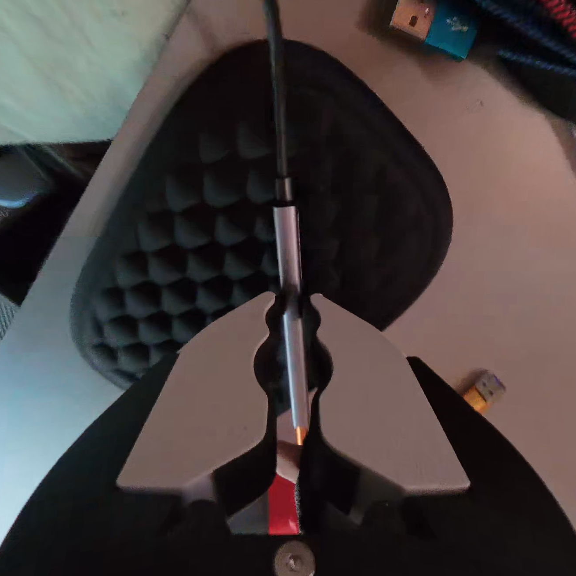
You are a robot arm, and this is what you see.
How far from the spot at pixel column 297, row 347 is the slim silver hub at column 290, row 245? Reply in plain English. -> About 40 millimeters apart.
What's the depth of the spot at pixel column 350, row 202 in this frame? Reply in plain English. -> Looks like 140 millimeters.
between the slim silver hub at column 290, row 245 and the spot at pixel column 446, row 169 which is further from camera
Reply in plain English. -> The spot at pixel column 446, row 169.
